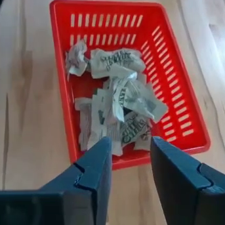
Q: Which is nearest the camera out of the point at 204,144 and the point at 84,130?
A: point at 204,144
Q: Q: distance between the point at 204,144 and the basket near 182,87? [m] Number only.
A: 0.056
Q: How much greater is the camera distance to the point at 116,72 than to the point at 167,195? [m] Number only.
A: 0.114
